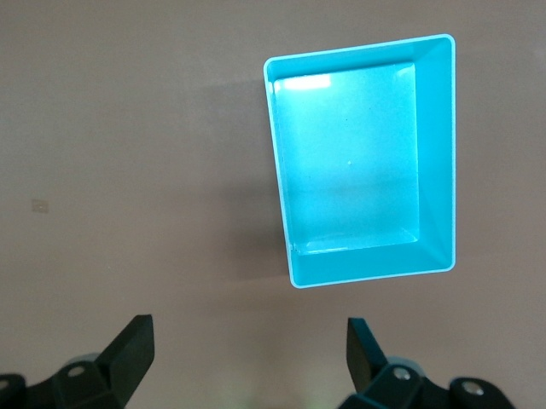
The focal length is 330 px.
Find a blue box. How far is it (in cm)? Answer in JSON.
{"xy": [363, 115], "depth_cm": 51.8}
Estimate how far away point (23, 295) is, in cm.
60.5
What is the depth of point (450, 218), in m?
0.450
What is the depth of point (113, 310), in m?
0.611
